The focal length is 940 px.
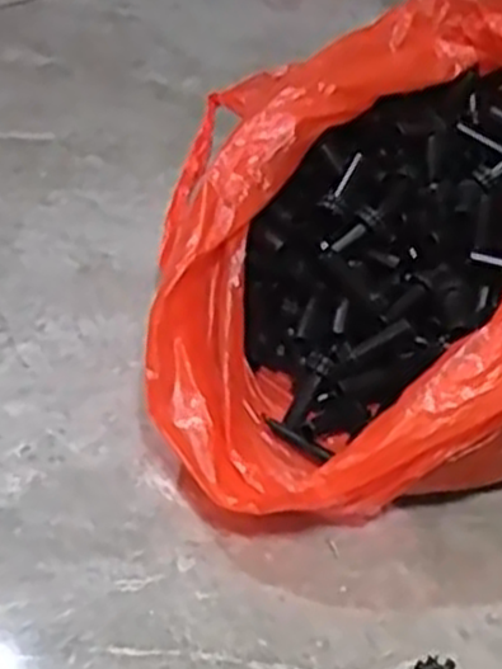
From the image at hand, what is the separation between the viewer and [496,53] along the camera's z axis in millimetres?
549

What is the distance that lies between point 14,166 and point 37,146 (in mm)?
28

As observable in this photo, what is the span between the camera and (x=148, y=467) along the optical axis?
0.446 meters

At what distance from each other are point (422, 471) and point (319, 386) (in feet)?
0.272

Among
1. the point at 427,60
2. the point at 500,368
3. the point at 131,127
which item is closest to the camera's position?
the point at 500,368

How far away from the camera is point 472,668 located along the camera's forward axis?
37.5cm

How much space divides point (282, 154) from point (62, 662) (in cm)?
25.5

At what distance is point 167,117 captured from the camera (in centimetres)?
67.9

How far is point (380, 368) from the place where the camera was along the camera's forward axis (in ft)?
1.487

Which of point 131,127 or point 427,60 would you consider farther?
point 131,127

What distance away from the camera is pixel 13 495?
17.15 inches

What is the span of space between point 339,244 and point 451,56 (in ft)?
0.463

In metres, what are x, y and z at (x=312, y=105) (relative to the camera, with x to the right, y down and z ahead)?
(0.030, -0.114, 0.471)

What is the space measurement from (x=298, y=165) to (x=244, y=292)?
0.234ft

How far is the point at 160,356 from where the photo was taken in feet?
1.413

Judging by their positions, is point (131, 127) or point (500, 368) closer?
point (500, 368)

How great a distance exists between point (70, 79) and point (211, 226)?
13.34 inches

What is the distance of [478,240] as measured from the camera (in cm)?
45.7

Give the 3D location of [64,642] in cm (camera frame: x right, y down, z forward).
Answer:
(-7.6, 12.6, 38.0)

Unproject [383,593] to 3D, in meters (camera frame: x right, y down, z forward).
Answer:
(0.056, 0.110, 0.400)

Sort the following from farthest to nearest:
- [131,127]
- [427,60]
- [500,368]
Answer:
[131,127]
[427,60]
[500,368]

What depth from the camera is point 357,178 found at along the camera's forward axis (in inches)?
19.04

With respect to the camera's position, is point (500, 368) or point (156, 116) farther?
point (156, 116)
